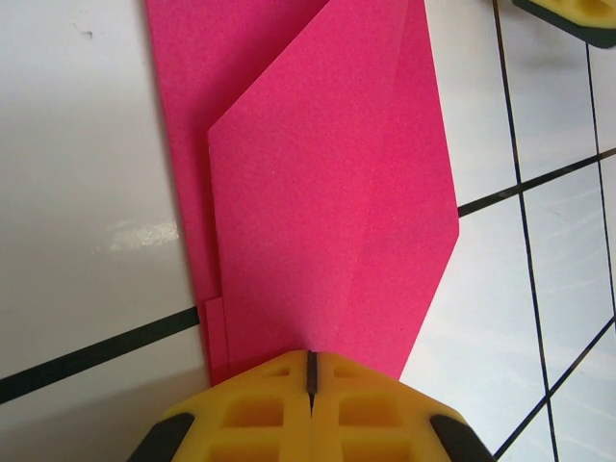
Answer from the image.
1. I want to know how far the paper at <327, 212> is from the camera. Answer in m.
0.099 m
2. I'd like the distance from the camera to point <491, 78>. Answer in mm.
152 mm
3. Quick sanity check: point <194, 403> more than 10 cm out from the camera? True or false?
false
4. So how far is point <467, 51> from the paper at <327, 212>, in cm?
9.5 cm
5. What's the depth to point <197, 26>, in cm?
8.2 cm
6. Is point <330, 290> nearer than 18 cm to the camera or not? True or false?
true
